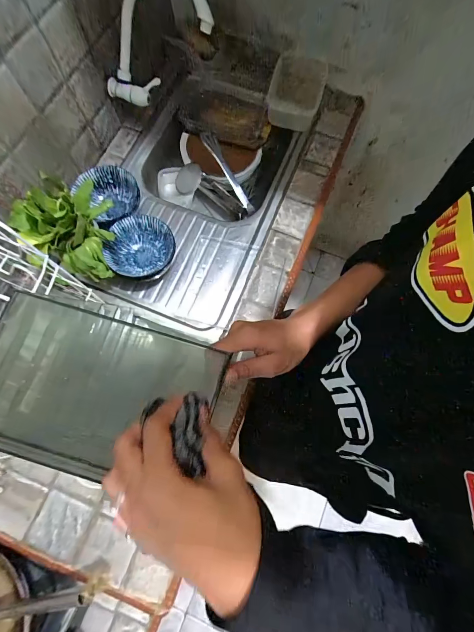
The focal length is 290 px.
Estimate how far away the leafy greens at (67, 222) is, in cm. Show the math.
Edges: (12, 205), (112, 205)
Actual span ≈ 19.5 cm
Span in the image = 112 − 12 = 100 px
Distance from the camera = focal length × actual span ÷ span in the image = 290 × 19.5 ÷ 100 = 56.5 cm
